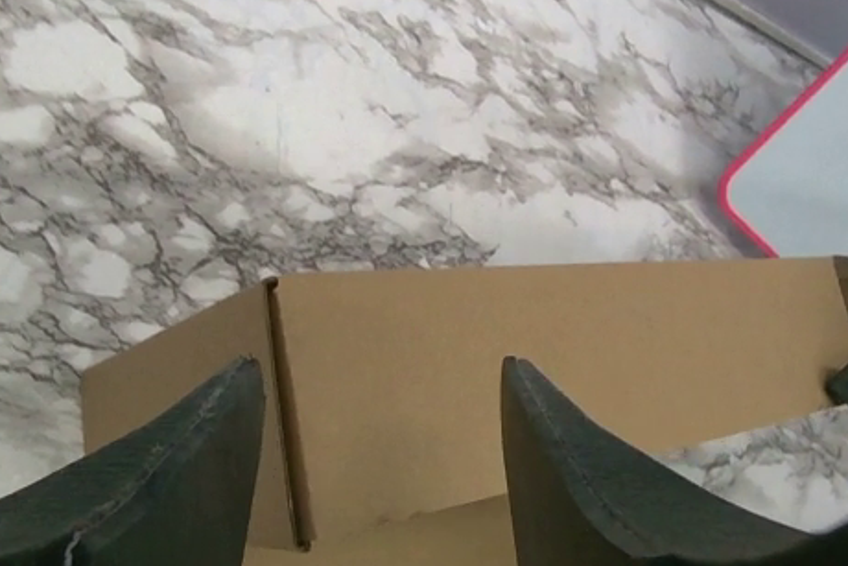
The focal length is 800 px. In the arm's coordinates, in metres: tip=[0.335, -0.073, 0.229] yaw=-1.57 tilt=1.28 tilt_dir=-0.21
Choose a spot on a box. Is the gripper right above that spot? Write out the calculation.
Box: pixel (690, 347)
Where the gripper would land: (295, 402)
Offset right in the image ≈ 0.137 m
Offset up in the image ≈ 0.032 m
Image right, in the arm's axes = (cos(yaw), sin(yaw)) = (cos(-1.57), sin(-1.57)) = (0.001, -1.000)
Image up, in the arm's axes = (-sin(yaw), cos(yaw)) = (1.000, 0.001)
Move = offset right × image right + offset up × image up = 0.137 × (0.001, -1.000) + 0.032 × (1.000, 0.001) = (0.032, -0.137) m
New position = tip + move = (0.335, -0.073) + (0.032, -0.137) = (0.367, -0.210) m
Distance to move = √(0.032² + (-0.137)²) = 0.141 m
Lined up (within 0.02 m)? 0.141 ≥ 0.02, so no
